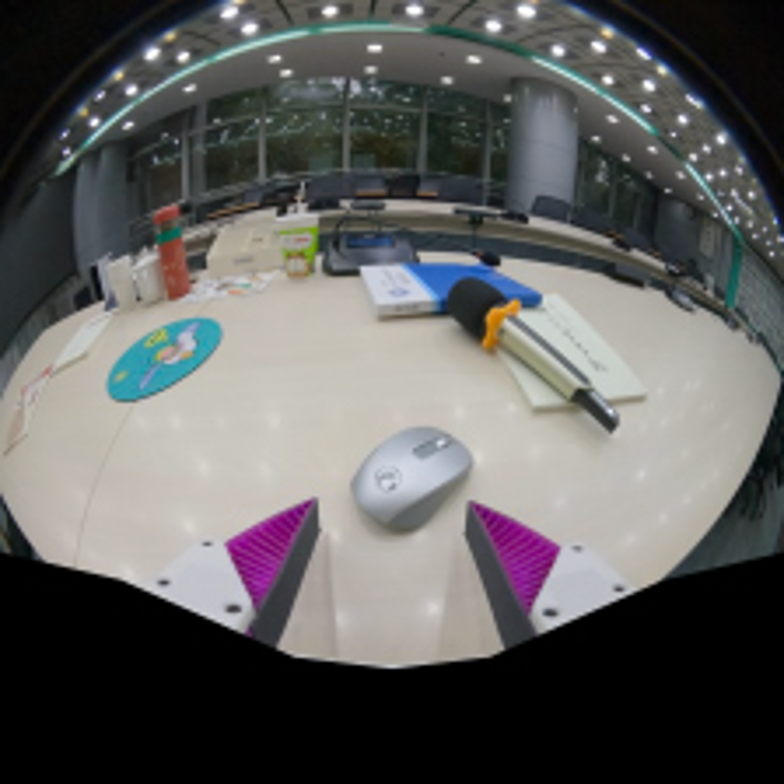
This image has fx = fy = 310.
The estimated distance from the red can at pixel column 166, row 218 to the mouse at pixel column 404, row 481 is 27 inches.
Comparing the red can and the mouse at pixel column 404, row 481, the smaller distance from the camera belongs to the mouse.
